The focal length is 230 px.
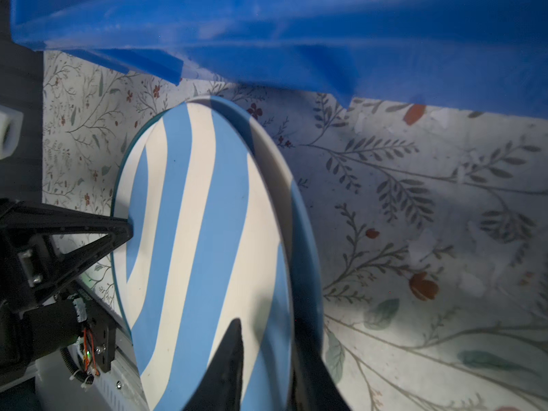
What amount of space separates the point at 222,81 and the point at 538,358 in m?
0.226

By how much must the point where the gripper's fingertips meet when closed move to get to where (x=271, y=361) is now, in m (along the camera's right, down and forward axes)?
(0.003, 0.017, 0.009)

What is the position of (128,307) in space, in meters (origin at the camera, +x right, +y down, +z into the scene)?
(-0.133, 0.086, 0.208)

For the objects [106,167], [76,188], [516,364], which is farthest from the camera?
[76,188]

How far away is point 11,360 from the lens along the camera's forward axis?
0.261 meters

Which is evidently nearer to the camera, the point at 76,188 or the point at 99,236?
the point at 99,236

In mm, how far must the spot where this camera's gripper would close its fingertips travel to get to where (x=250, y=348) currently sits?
28

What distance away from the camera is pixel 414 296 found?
0.389 ft

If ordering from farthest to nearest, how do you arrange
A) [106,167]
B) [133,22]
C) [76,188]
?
1. [76,188]
2. [106,167]
3. [133,22]

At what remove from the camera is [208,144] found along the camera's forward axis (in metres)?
0.132

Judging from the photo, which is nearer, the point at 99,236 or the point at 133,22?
the point at 133,22

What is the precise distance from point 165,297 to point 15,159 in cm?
57.6

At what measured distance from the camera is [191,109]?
0.139 meters

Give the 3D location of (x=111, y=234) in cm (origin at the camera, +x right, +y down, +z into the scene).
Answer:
(-14.4, 2.4, 20.0)

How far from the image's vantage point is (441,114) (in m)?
0.110

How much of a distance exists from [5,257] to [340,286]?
22.2 centimetres

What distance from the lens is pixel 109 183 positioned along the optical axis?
11.84 inches

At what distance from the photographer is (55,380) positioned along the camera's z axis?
18.00 inches

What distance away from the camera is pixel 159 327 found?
0.176 m

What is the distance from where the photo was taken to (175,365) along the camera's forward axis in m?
0.164

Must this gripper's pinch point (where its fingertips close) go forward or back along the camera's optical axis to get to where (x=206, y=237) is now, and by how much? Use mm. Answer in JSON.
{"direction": "forward", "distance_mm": 45}

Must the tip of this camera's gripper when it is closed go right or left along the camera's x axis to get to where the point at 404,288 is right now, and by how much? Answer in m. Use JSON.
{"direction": "right", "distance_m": 0.071}

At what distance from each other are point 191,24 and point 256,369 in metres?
0.131

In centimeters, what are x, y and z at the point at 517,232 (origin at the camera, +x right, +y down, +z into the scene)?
(10.0, 1.0, 9.8)

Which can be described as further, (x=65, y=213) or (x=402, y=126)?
(x=65, y=213)

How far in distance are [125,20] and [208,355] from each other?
0.160 metres
